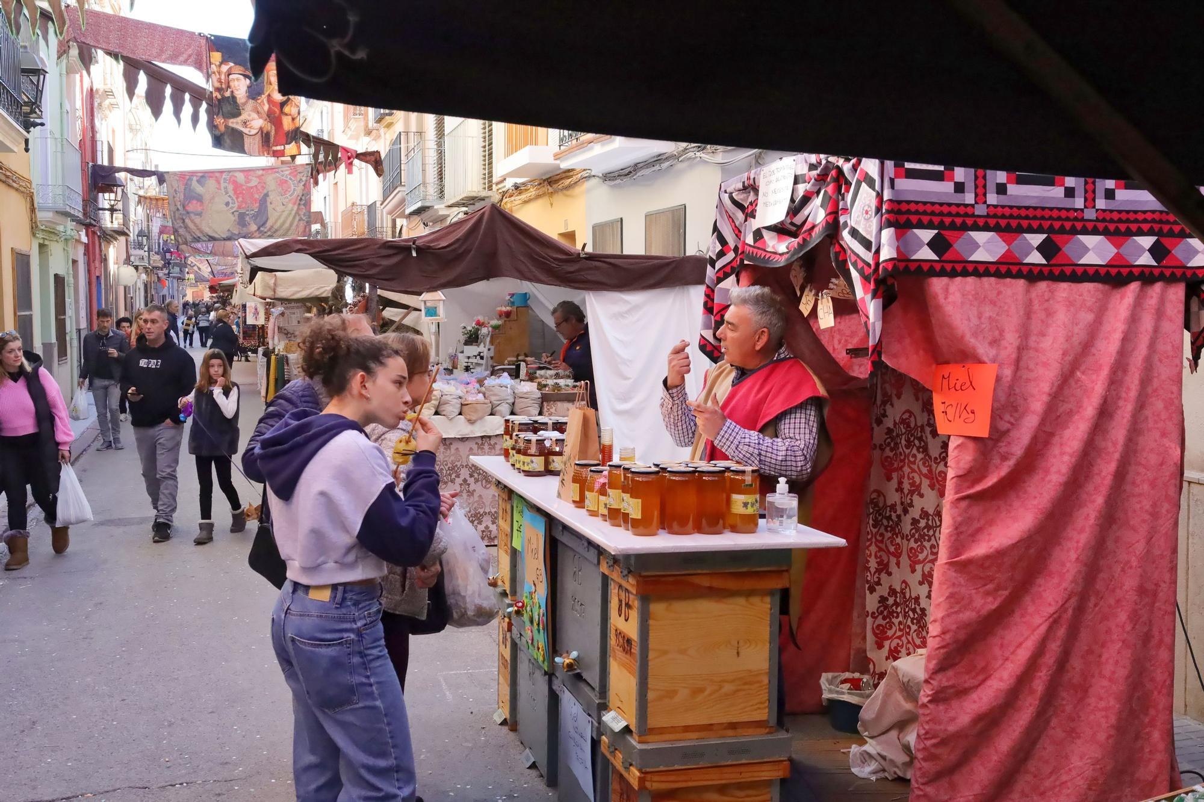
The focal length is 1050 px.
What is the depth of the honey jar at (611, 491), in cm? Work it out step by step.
Endpoints: (611, 462), (611, 525)
Actual size ≈ 21.1 cm
Apparent size = 525 - 462 = 63 px
Distance = focal length * actual size / apparent size = 1050 * 21.1 / 63 = 351.7 cm
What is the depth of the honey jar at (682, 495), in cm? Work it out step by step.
Endpoints: (680, 464), (680, 534)
Actual size ≈ 22.4 cm
Apparent size = 534 - 464 = 70 px
Distance = focal length * actual size / apparent size = 1050 * 22.4 / 70 = 336.0 cm
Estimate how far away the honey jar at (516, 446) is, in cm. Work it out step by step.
Endpoints: (524, 416), (518, 468)
Actual size ≈ 26.5 cm
Apparent size = sqrt((524 - 518)^2 + (468 - 416)^2) = 52 px
Distance = focal length * actual size / apparent size = 1050 * 26.5 / 52 = 535.1 cm
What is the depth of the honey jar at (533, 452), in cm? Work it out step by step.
Endpoints: (532, 434), (532, 476)
Actual size ≈ 18.8 cm
Apparent size = 476 - 434 = 42 px
Distance = focal length * actual size / apparent size = 1050 * 18.8 / 42 = 470.0 cm
